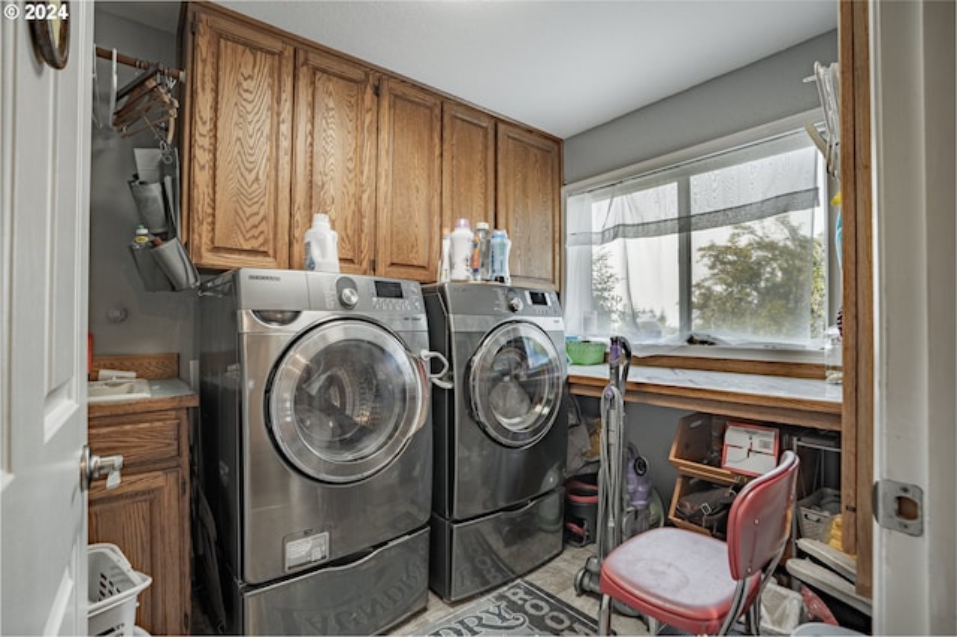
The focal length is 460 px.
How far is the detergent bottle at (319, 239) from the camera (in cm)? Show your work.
Edges: (321, 213), (322, 272)
Actual size ~ 25.0 cm
Size in the image = sqrt((322 - 321)**2 + (272 - 213)**2) = 59 px
Depth = focal length * actual size / size in the image = 460 * 25.0 / 59 = 194.9 cm
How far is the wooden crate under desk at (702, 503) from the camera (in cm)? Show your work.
Edges: (677, 479), (735, 497)
Actual size ~ 27.1 cm
Size in the image = sqrt((735 - 677)**2 + (497 - 479)**2) = 61 px
Depth = focal length * actual size / size in the image = 460 * 27.1 / 61 = 204.4 cm
